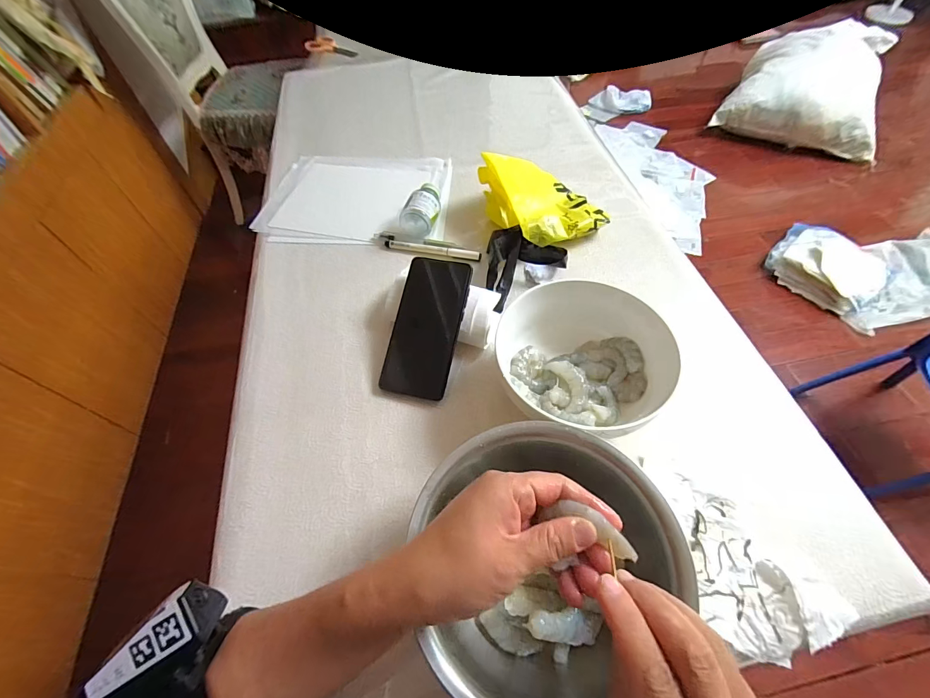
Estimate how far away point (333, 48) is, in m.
1.066
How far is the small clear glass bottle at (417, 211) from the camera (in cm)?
58.4
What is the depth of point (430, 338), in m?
0.451
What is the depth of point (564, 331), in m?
0.385
